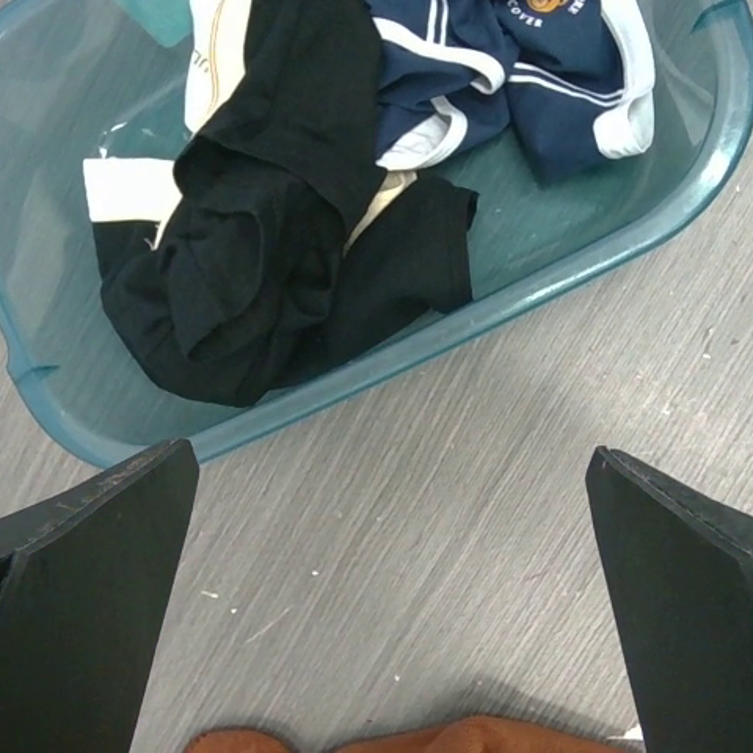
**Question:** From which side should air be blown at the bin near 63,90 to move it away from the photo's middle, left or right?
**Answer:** right

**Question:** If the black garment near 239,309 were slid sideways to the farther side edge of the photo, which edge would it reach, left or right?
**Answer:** right

